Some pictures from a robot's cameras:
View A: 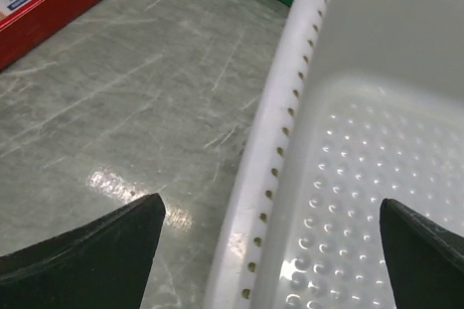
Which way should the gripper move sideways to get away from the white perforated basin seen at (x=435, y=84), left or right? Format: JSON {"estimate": "left"}
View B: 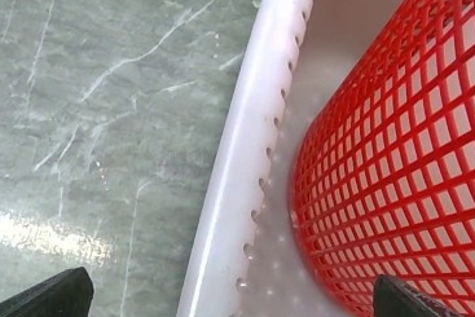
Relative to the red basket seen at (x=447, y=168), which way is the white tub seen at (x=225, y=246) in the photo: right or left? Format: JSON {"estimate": "left"}
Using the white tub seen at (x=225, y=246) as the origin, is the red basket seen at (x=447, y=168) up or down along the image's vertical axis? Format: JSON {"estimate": "up"}
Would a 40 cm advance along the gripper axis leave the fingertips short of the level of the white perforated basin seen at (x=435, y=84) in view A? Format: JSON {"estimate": false}
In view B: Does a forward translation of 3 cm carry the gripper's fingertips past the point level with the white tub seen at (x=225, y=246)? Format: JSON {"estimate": true}
